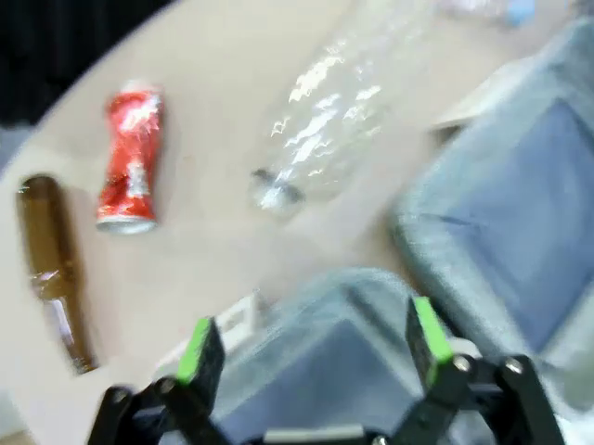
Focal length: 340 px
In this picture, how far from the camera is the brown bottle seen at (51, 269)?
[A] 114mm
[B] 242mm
B

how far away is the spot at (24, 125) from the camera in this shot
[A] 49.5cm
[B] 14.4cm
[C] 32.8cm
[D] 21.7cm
C

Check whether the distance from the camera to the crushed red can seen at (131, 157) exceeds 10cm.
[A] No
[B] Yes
B

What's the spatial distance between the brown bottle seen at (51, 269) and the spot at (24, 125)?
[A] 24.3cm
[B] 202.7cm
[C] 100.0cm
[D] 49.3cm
A

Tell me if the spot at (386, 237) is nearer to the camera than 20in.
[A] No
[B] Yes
B

